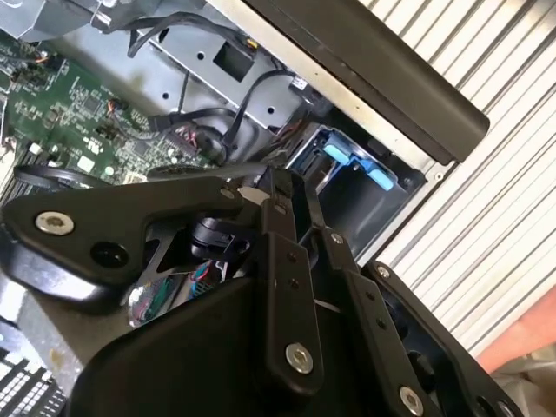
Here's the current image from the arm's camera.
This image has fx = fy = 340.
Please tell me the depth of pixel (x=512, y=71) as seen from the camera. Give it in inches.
13.2 inches, roughly.
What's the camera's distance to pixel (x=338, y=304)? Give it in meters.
It's about 0.094 meters away.
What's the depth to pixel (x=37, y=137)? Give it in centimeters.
Maybe 32.5 centimeters.
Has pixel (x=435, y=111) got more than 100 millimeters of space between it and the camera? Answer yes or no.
Yes
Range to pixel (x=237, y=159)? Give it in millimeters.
346 millimeters.
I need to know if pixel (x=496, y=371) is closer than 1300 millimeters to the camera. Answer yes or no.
Yes
